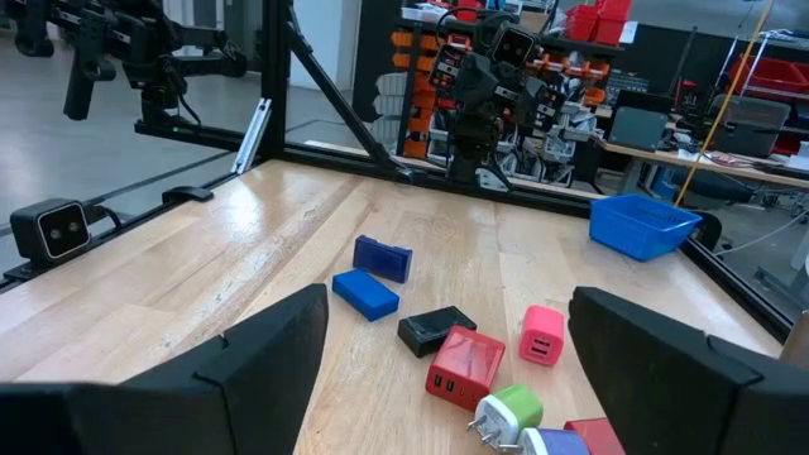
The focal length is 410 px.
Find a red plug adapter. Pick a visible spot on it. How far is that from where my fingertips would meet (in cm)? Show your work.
Where the fingertips would meet: at (446, 299), depth: about 10.9 cm
Red plug adapter: at (468, 359), depth: about 29.9 cm
Forward = object depth - fingertip depth = 29.9 - 10.9 = 19.0 cm
Right of the fingertips: about 3.5 cm
Down from the fingertips: about 7.6 cm
Distance = sqrt(forward^2 + right^2 + down^2) = sqrt(19.0^2 + 3.5^2 + 7.6^2) = 20.8 cm
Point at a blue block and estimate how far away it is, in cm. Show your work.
Pixel: (355, 285)
Edges: (354, 306), (375, 281)
Apparent size = sqrt((375 - 354)^2 + (306 - 281)^2) = 33 px
Physical size: about 3.2 cm
Depth = focal length * physical size / apparent size = 410 * 3.2 / 33 = 39.8 cm
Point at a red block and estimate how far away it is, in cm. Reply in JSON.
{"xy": [594, 429], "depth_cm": 25.9}
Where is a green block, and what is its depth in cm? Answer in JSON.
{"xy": [515, 396], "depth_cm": 26.9}
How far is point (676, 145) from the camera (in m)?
2.02
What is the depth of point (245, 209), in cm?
55.0
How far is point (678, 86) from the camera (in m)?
3.05
